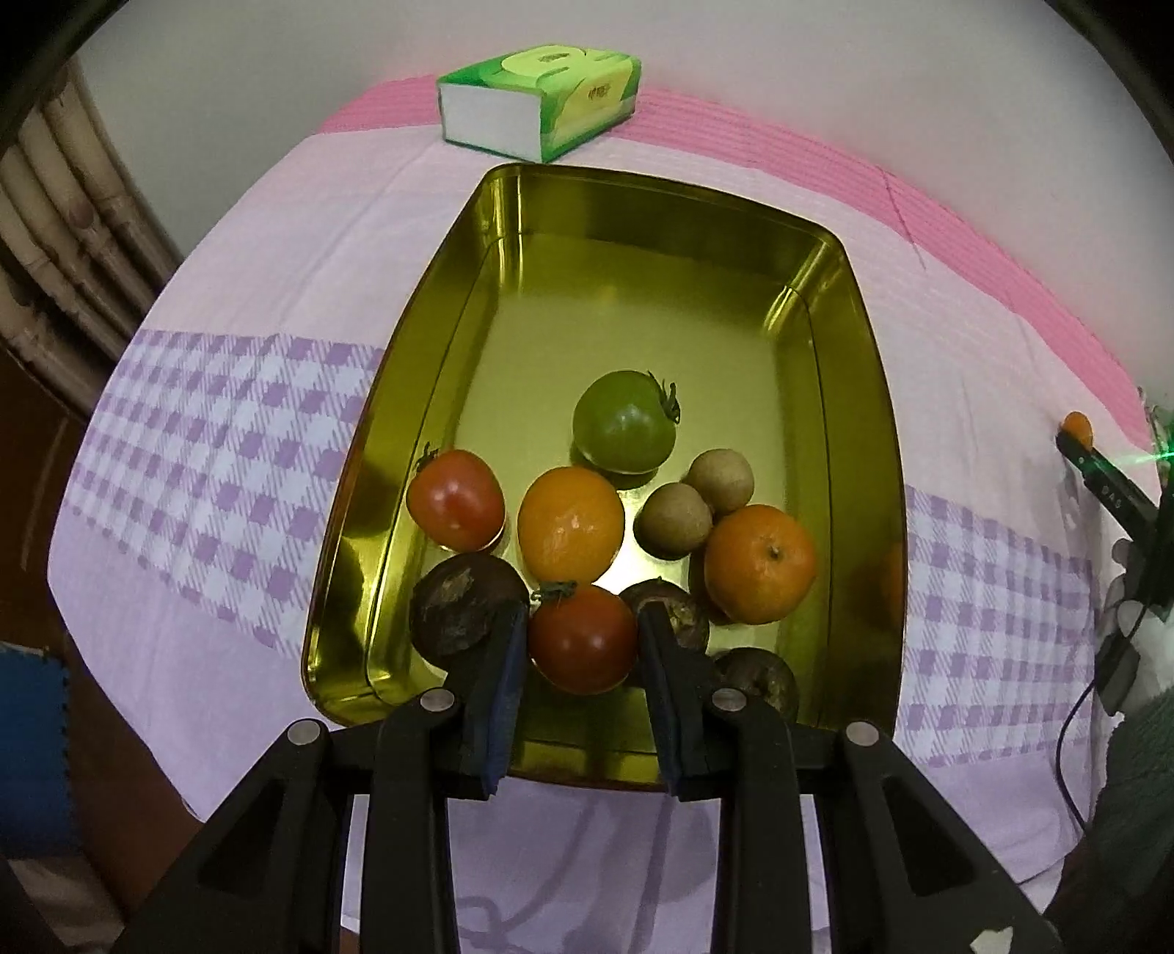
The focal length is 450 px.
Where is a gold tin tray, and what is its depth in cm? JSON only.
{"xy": [564, 276], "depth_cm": 20.2}
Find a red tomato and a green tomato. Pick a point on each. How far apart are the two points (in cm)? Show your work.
Red tomato: pixel (454, 492), depth ≈ 13.9 cm
Green tomato: pixel (625, 419), depth ≈ 14.8 cm
Gap across the image ≈ 6.0 cm
Depth gap = 14.8 - 13.9 = 0.9 cm
Distance = √(gap across the image² + depth gap²) = √(6.0² + 0.9²) = 6.1 cm
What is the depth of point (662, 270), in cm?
20.8
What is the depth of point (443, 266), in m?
0.151
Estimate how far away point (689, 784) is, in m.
0.063
